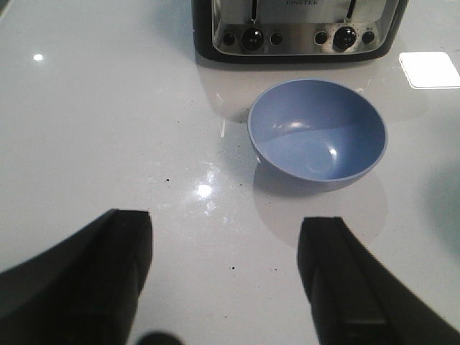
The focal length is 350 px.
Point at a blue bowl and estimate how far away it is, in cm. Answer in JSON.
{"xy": [320, 136], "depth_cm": 40.4}
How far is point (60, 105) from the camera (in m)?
0.44
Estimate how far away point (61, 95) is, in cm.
45.4
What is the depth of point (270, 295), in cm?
30.5
